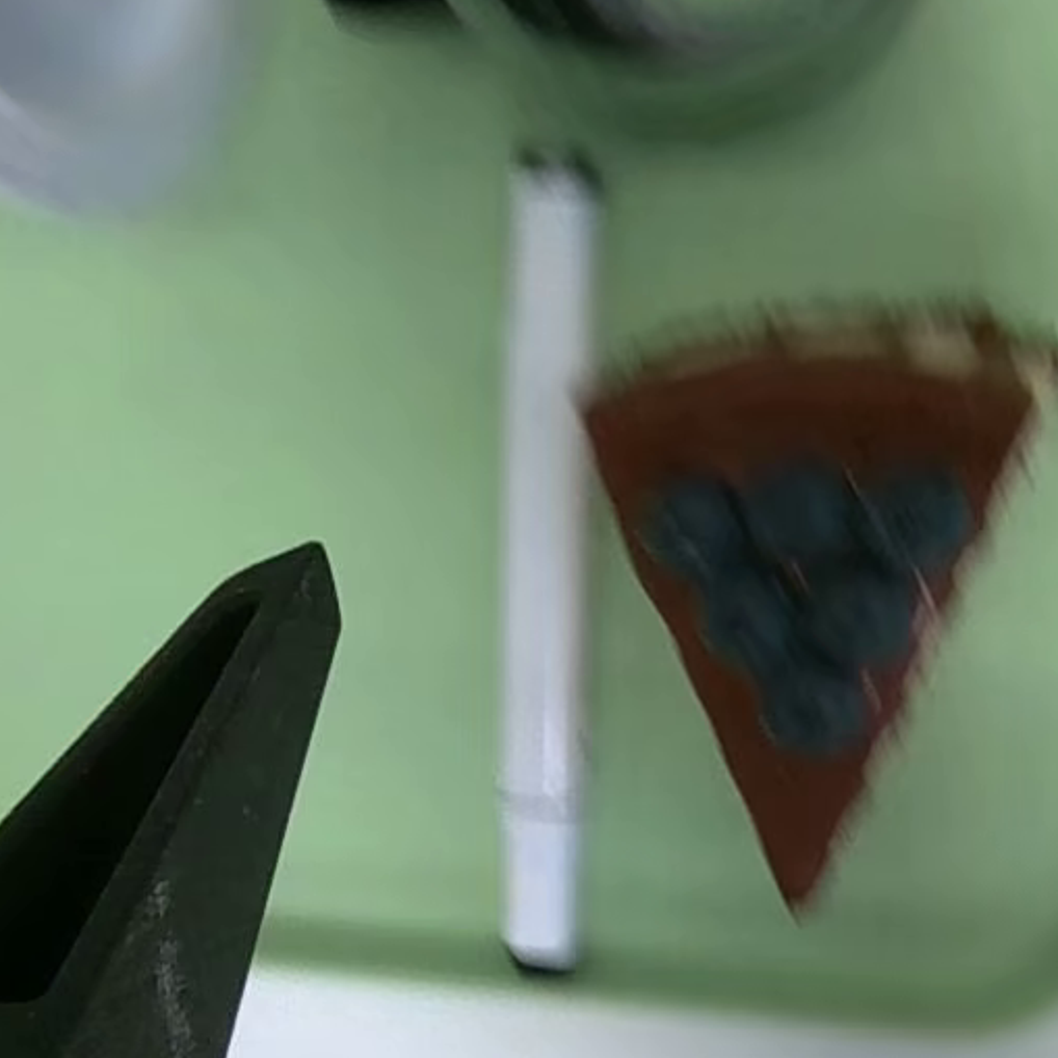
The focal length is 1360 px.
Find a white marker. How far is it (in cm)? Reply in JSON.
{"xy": [556, 186], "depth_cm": 22.5}
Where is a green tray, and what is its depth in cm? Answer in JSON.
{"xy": [30, 414], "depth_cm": 26.7}
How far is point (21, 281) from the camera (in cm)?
26.2
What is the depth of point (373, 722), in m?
0.268
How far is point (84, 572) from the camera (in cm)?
27.2
